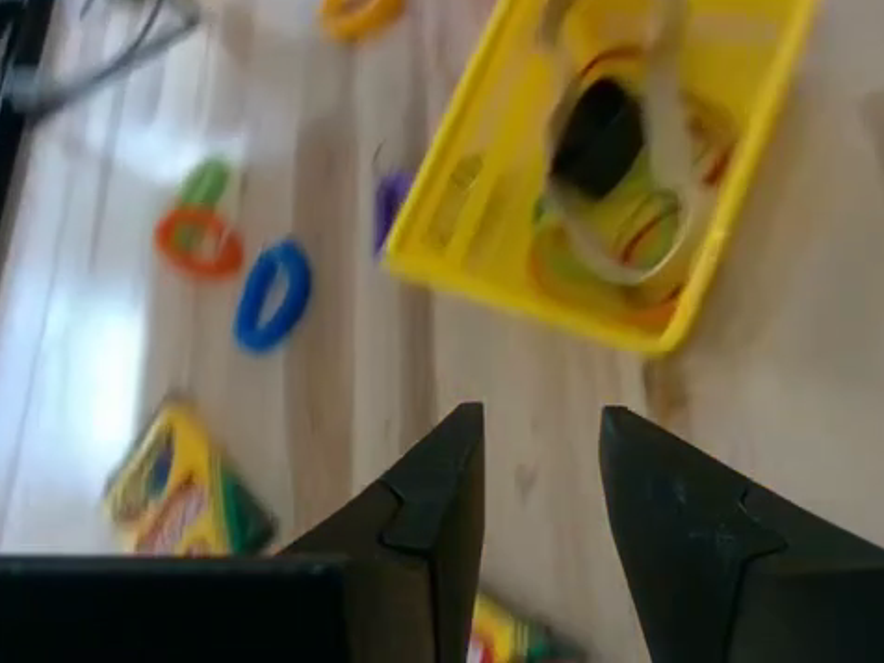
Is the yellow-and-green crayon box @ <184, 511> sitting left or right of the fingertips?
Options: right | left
left
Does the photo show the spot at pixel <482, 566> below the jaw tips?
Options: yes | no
yes
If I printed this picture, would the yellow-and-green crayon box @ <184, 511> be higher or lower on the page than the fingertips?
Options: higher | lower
lower
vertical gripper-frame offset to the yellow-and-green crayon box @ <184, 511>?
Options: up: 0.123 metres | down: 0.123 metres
down: 0.123 metres
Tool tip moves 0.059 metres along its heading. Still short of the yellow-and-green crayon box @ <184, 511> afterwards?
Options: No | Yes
Yes
